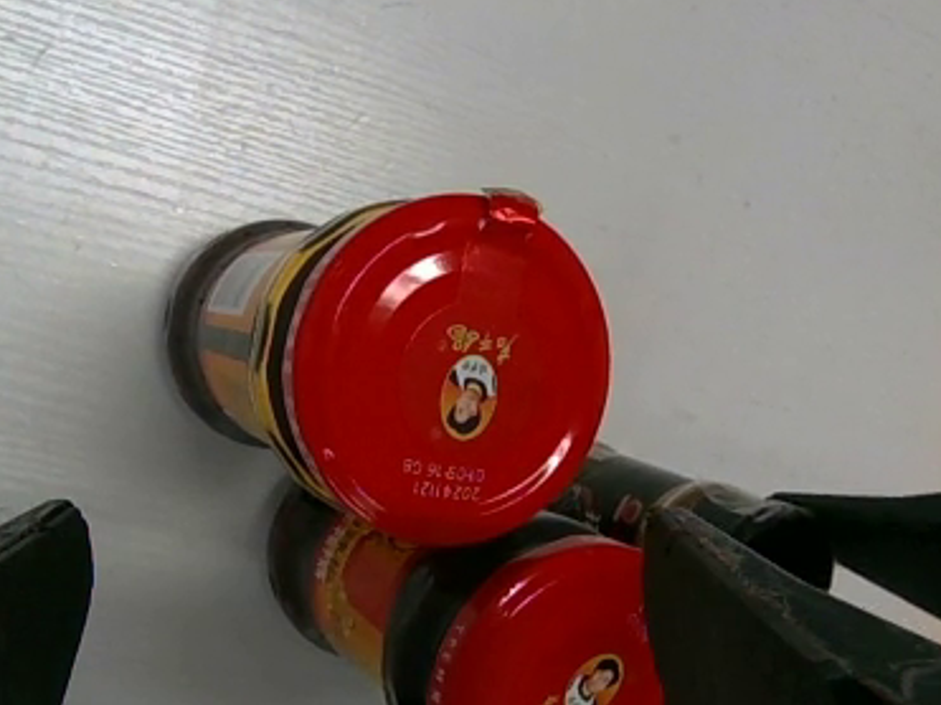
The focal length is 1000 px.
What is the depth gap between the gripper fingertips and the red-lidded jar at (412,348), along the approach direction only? About 4.0 centimeters
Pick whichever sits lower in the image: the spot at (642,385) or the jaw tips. The jaw tips
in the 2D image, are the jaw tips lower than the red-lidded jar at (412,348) Yes
